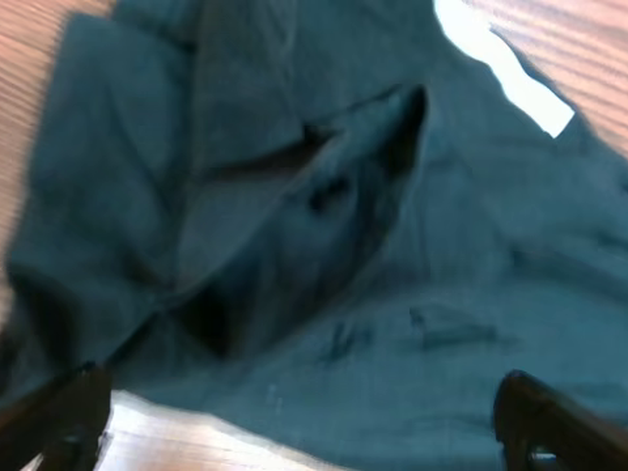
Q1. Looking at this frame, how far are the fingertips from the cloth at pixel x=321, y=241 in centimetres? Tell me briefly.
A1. approx 12.8 cm

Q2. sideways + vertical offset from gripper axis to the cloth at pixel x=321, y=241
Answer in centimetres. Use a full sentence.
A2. Move the gripper 0.8 cm to the right and 2.7 cm down.

